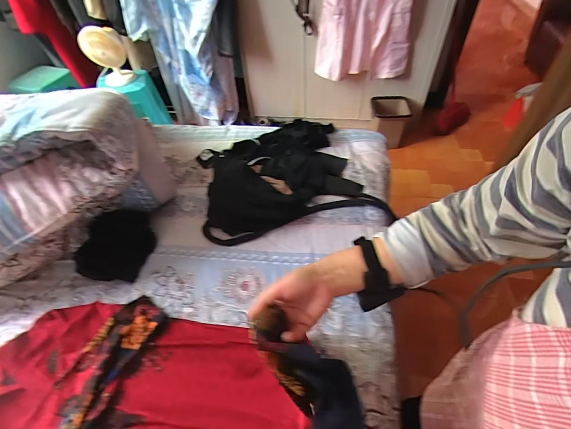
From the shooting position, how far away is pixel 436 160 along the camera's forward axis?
5.759 feet

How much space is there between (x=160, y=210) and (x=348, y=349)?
683 mm

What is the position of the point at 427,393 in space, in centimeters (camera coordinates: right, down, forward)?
(27.5, 34.7, 58.6)

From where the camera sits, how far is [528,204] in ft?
0.883

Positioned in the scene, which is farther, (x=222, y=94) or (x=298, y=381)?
(x=222, y=94)

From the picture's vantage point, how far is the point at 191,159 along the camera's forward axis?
114.5cm

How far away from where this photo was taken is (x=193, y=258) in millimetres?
855

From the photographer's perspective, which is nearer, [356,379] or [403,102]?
[356,379]

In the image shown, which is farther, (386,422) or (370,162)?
(370,162)

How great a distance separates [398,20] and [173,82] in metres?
1.318

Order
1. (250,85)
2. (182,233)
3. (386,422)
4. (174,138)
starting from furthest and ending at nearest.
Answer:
1. (250,85)
2. (174,138)
3. (182,233)
4. (386,422)

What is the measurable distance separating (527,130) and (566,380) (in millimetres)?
1116

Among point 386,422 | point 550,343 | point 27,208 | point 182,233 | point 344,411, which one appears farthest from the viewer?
point 182,233

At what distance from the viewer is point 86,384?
2.074ft

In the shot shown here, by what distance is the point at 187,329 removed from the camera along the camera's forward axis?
717 mm

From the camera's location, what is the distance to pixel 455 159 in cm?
175.9

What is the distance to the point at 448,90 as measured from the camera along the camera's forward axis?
178.2 centimetres

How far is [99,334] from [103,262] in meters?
0.184

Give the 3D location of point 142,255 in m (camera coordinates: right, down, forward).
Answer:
(-0.400, 0.114, 0.851)

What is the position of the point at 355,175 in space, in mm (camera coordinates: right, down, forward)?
(238, -134, 1028)

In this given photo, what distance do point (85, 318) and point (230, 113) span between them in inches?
60.01

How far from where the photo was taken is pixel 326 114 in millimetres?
1962

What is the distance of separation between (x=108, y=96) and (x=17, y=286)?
21.98 inches
